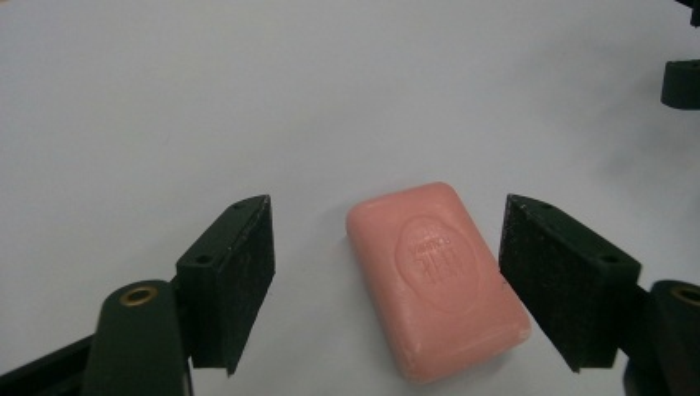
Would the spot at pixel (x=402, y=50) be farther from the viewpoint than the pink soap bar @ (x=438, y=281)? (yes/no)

Yes.

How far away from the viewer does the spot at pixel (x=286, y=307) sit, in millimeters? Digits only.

160

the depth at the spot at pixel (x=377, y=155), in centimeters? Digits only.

20.7

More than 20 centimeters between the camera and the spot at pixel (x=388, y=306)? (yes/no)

No.

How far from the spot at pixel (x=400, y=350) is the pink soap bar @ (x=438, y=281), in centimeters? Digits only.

3.0

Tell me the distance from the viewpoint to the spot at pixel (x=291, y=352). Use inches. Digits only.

5.9

